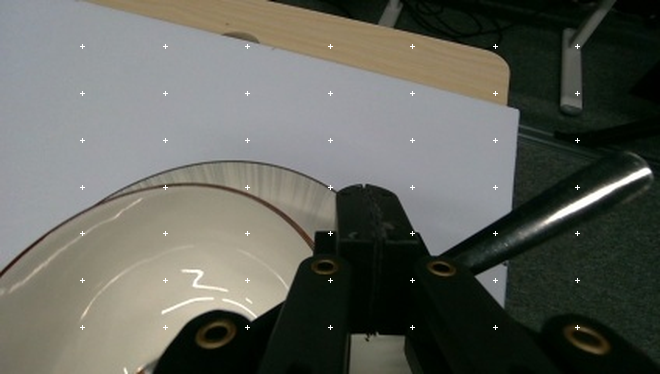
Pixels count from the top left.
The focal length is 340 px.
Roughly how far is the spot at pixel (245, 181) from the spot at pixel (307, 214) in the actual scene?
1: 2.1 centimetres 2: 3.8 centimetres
2

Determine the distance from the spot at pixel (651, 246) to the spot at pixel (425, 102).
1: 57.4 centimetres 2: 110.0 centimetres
2

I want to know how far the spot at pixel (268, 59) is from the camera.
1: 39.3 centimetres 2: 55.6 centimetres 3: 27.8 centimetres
3

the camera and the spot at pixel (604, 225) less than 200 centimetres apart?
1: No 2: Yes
2

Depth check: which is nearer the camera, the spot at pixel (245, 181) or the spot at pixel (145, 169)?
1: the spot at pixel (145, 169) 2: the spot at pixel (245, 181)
2

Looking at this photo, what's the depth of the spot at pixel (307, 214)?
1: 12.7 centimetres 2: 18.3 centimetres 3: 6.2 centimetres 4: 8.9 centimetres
2

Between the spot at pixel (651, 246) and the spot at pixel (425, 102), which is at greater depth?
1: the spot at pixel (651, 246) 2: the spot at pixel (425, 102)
1

